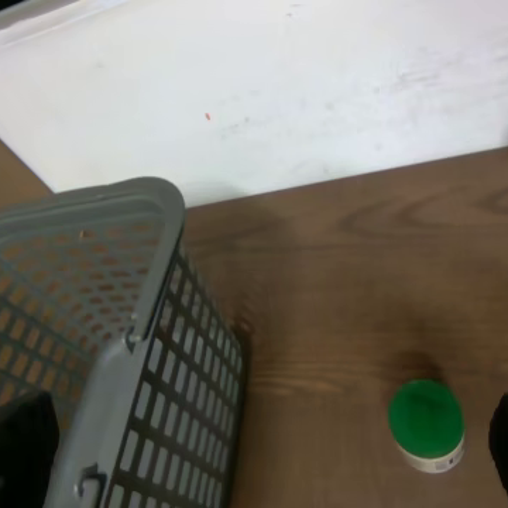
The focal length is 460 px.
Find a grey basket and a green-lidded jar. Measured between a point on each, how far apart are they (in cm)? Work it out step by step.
Grey basket: at (61, 305), depth ≈ 57.8 cm
Green-lidded jar: at (425, 409), depth ≈ 41.6 cm
Difference across the image ≈ 41.3 cm
Depth difference = 57.8 - 41.6 = 16.2 cm
Distance = sqrt(difference across the image^2 + depth difference^2) = sqrt(41.3^2 + 16.2^2) = 44.4 cm
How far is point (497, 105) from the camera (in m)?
0.610
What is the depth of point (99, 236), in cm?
48.1
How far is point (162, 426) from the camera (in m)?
0.362
